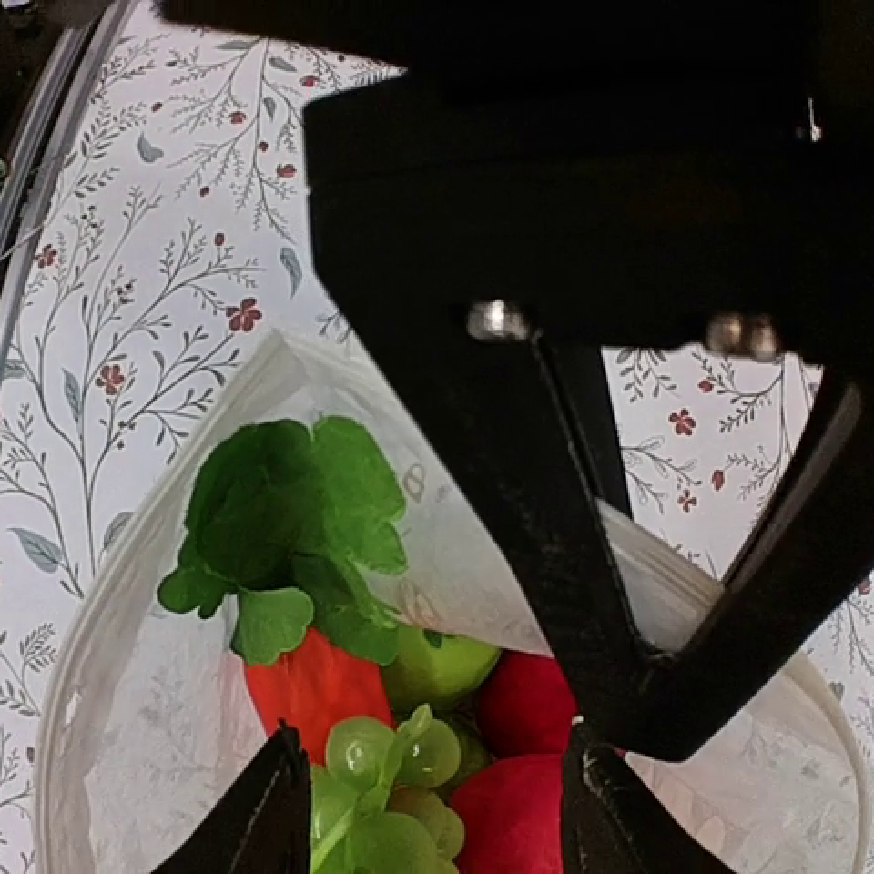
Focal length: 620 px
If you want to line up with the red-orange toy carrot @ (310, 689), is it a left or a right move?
Left, no doubt.
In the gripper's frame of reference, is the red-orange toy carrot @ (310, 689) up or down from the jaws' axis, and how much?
The gripper should go 4.1 cm down.
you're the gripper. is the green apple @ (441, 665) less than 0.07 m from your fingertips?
No
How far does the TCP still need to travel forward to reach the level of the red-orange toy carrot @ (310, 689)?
Looks like 4.9 cm.
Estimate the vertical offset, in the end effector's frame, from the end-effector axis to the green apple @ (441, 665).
It's 6.8 cm down in the gripper's frame.
